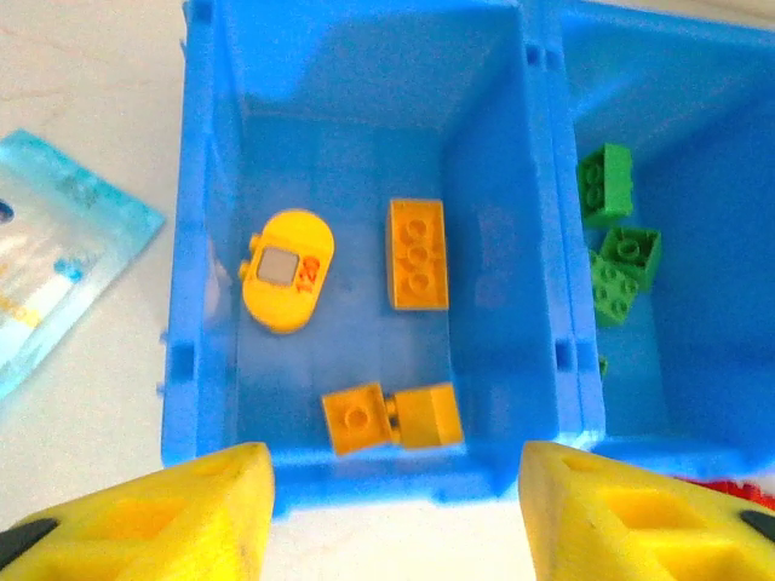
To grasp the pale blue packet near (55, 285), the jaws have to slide left.
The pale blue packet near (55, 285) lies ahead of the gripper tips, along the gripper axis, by 0.150 metres.
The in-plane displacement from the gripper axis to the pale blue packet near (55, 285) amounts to 0.175 metres left and 0.031 metres down.
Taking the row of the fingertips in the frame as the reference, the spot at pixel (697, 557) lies below it.
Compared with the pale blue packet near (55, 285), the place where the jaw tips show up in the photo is lower.
